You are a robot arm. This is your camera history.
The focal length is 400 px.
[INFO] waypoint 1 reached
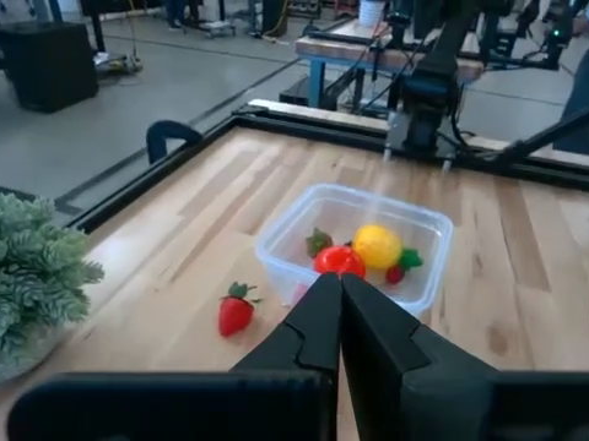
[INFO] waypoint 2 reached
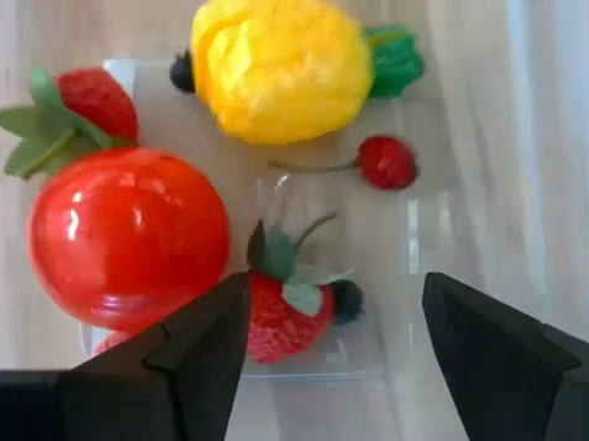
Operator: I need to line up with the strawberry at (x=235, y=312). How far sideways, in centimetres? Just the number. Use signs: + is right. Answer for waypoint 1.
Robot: -7.9
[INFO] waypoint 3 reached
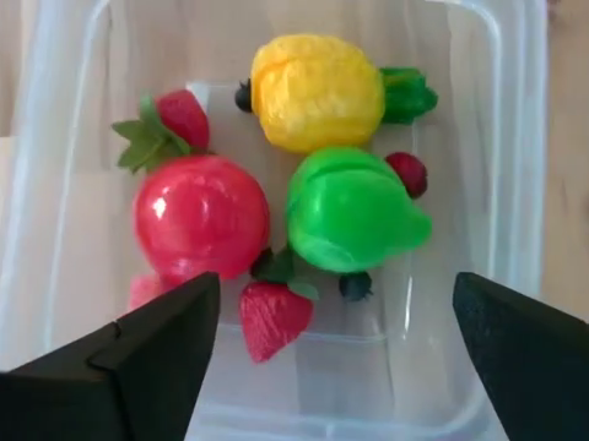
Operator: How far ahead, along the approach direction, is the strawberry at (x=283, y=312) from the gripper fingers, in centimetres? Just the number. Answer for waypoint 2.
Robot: 1.6
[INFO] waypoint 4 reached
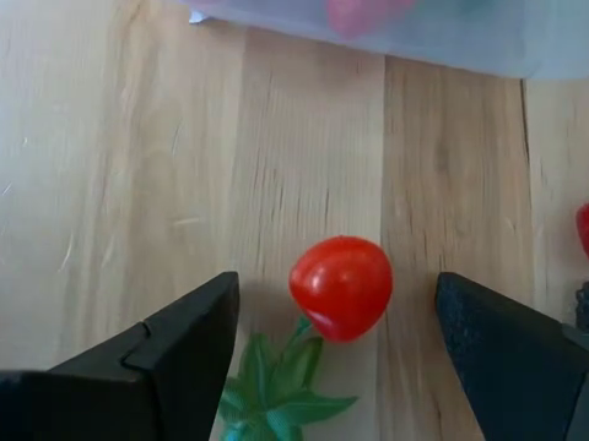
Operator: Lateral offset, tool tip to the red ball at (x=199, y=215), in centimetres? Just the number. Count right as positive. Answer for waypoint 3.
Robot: -5.2
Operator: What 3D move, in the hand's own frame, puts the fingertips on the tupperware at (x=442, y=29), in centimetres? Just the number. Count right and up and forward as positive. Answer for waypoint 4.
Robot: (3.2, 7.1, 4.4)
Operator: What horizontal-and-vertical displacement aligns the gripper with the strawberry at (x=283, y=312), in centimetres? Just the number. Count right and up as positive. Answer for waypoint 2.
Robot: (-1.9, -1.6)
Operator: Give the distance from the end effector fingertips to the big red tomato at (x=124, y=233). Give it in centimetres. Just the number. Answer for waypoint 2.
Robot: 6.1
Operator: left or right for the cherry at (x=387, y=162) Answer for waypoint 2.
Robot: right
